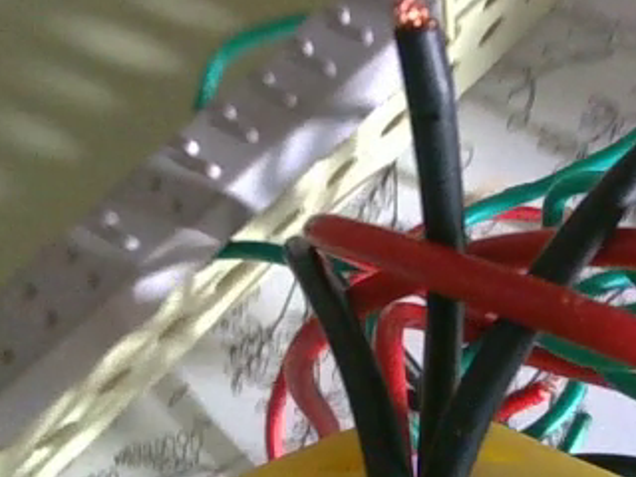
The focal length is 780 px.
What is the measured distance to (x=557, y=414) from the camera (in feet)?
0.488

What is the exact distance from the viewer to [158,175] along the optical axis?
0.317 feet

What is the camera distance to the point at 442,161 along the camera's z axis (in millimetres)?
73

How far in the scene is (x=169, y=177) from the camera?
0.315 feet

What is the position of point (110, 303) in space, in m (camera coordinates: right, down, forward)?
(-0.024, 0.007, 0.093)

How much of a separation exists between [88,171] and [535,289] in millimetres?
146

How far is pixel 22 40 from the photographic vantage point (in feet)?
0.661

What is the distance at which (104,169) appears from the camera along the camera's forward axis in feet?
0.620

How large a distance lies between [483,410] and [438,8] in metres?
0.057

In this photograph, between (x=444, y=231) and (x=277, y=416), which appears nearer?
(x=444, y=231)

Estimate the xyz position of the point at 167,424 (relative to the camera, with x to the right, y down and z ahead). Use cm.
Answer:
(-3.2, 4.0, 17.4)

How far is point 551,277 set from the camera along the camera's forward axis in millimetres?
67

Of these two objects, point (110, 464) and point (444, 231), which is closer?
point (444, 231)

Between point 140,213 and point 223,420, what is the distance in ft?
0.288

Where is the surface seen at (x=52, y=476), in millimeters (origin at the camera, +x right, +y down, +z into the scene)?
(-55, 50, 175)

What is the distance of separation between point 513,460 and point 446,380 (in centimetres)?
1.2

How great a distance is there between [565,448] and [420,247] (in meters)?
0.102

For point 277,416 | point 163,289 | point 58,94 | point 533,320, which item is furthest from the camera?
point 58,94

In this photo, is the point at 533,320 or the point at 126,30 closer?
the point at 533,320

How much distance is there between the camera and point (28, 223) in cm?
18.9

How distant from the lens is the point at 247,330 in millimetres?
176

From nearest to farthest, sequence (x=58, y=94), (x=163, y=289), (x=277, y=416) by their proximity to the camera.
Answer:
(x=163, y=289)
(x=277, y=416)
(x=58, y=94)

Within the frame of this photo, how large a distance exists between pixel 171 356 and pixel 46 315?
77 mm
